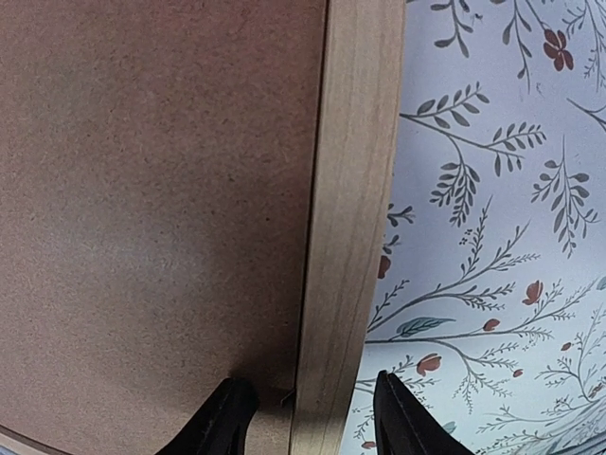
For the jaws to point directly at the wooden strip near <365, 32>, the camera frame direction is up.
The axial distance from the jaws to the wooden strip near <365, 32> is 0.014 m.
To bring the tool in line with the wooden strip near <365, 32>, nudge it right.
